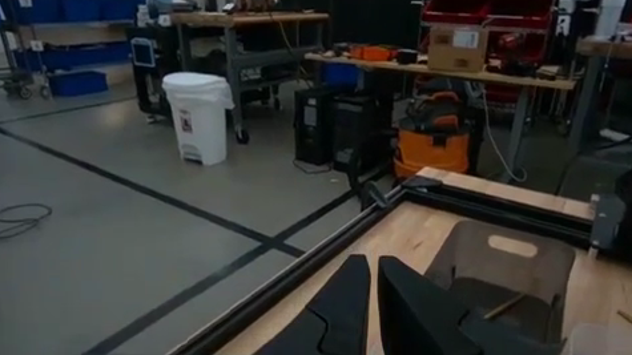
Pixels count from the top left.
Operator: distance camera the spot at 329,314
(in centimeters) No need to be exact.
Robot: 7 centimetres
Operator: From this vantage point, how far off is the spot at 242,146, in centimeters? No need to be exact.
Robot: 382 centimetres
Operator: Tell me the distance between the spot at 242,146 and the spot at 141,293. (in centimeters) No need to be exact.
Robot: 205 centimetres
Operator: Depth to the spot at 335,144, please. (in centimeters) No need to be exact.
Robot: 331 centimetres
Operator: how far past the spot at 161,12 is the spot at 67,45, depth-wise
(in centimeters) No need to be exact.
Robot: 117 centimetres
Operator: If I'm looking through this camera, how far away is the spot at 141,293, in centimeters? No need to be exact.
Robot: 193 centimetres
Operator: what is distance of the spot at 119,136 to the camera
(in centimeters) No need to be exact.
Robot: 405 centimetres
